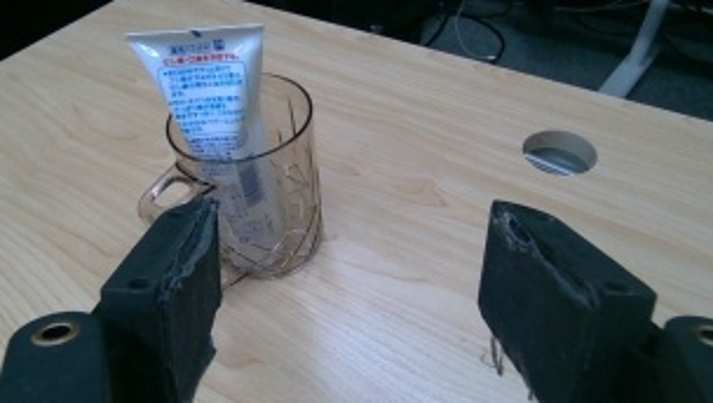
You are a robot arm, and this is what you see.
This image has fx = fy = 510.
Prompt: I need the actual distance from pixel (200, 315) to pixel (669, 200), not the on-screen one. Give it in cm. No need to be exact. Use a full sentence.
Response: The straight-line distance between pixel (200, 315) and pixel (669, 200) is 34 centimetres.

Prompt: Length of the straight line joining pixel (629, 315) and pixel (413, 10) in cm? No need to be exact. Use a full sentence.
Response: Pixel (629, 315) and pixel (413, 10) sit about 178 centimetres from each other.

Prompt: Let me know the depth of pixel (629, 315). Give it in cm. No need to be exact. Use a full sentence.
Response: From the lens, pixel (629, 315) is about 7 centimetres away.

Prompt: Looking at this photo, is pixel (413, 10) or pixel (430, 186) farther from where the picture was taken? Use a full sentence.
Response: From the camera's viewpoint, the farther of pixel (413, 10) and pixel (430, 186) is pixel (413, 10).

